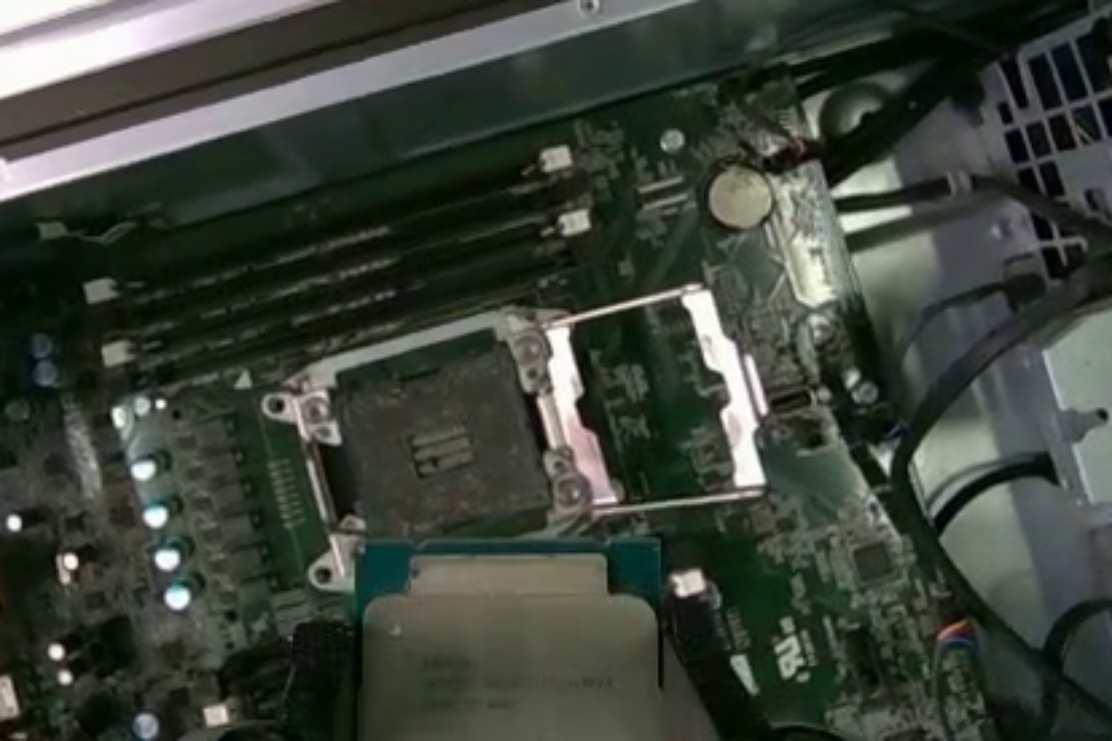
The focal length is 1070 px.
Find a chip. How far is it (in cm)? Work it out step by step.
Position in the image: (441, 449)
Edge pixels: (350, 464), (531, 424)
Size in the image = √((531 - 350)² + (464 - 424)²) = 185 px
Physical size ≈ 5.8 cm
Depth = focal length × physical size / size in the image = 1070 × 5.8 / 185 = 33.5 cm
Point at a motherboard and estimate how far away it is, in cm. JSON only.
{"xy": [573, 328], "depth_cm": 34.0}
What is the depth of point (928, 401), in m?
0.296
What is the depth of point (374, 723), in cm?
15.0
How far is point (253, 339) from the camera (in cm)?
34.2
